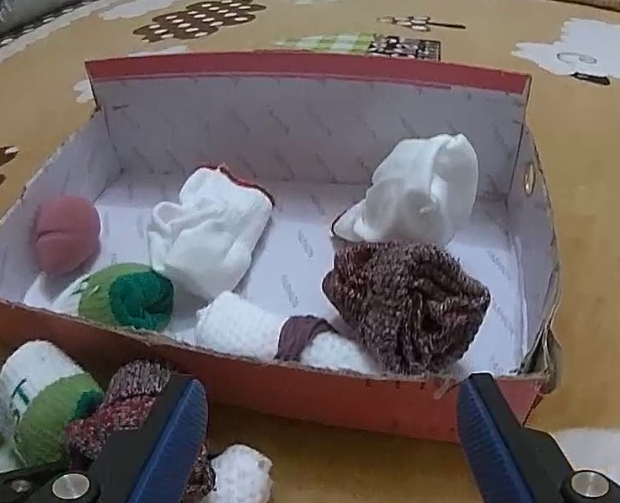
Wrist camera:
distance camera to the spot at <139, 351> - 7.7 inches
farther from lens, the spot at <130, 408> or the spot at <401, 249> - the spot at <401, 249>
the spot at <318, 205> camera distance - 12.3 inches
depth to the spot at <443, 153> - 8.5 inches
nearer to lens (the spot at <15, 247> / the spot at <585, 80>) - the spot at <15, 247>
